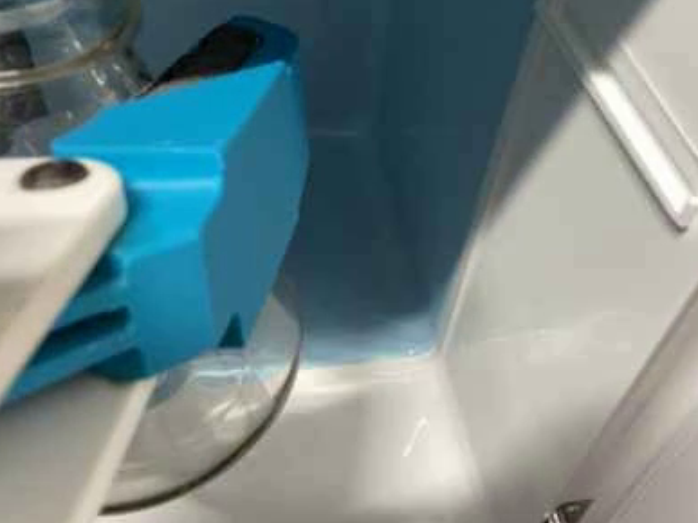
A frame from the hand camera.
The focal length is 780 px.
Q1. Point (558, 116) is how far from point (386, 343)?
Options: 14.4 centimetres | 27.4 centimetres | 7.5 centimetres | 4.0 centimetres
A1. 14.4 centimetres

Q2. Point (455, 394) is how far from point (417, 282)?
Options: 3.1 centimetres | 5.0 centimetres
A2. 5.0 centimetres

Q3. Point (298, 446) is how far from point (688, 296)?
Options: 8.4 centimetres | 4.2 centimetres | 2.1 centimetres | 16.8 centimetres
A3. 16.8 centimetres

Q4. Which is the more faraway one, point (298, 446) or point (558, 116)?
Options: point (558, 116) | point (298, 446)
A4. point (298, 446)

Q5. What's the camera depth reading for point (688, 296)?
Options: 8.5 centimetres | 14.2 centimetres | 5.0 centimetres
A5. 14.2 centimetres

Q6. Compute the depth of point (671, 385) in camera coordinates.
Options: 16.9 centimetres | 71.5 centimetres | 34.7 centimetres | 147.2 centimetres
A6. 16.9 centimetres

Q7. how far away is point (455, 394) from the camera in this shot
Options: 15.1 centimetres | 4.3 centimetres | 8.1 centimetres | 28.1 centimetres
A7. 28.1 centimetres

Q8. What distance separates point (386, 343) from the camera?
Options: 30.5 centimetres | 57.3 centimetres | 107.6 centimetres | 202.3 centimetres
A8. 30.5 centimetres

